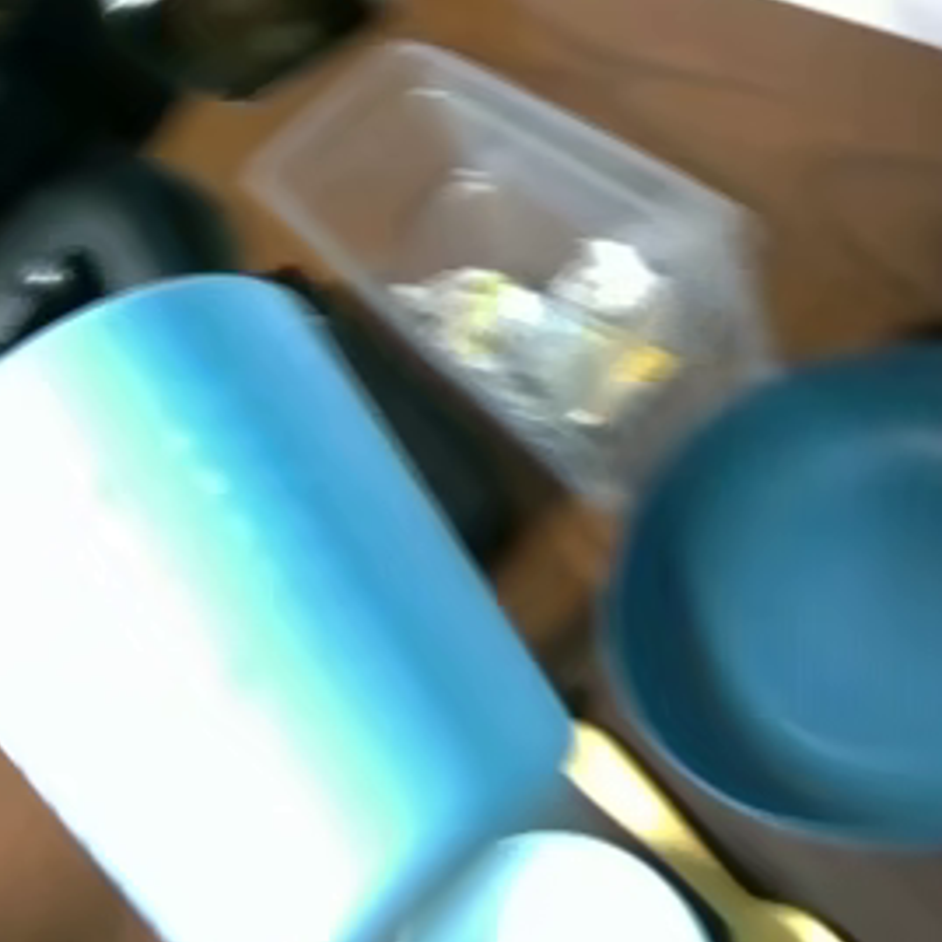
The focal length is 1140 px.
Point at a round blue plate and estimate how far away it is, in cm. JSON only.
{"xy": [905, 597], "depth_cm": 44.7}
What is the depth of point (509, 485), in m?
0.576
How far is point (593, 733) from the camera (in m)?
0.467
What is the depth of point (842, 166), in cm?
60.1
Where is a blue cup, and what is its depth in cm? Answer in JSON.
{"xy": [173, 576], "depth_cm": 13.4}
